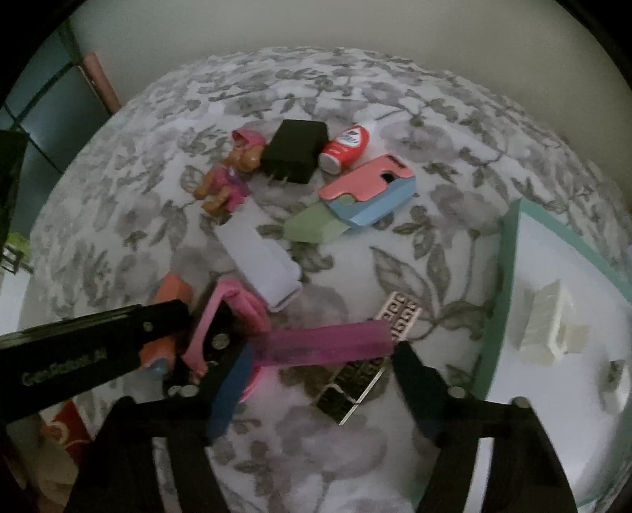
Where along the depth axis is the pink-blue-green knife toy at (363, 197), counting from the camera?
Maybe 15 centimeters.
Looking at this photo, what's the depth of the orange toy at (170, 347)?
The depth is 11 centimeters.
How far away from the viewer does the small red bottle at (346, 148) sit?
17 centimeters.
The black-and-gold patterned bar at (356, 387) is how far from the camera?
Roughly 12 centimeters from the viewpoint.
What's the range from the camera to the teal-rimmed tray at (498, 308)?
The camera is 12 centimeters from the teal-rimmed tray at (498, 308).
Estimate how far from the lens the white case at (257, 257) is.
Looks like 12 centimeters.
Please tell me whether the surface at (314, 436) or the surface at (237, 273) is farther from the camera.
Farther: the surface at (237, 273)
